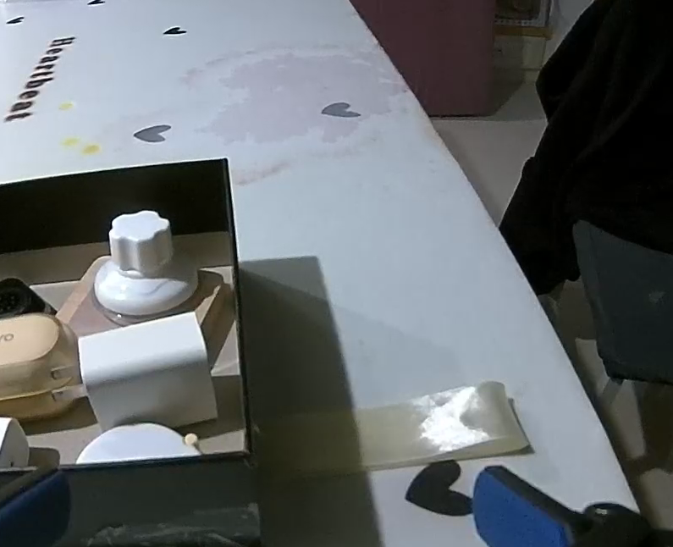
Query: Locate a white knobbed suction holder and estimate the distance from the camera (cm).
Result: (141, 267), 28cm
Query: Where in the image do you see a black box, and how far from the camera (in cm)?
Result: (151, 515), 19cm
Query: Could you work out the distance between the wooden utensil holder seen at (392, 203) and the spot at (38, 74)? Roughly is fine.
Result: I can't answer that: there isn't a wooden utensil holder in the photo.
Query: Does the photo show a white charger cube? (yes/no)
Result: Yes
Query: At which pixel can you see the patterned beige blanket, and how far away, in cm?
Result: I don't see a patterned beige blanket.
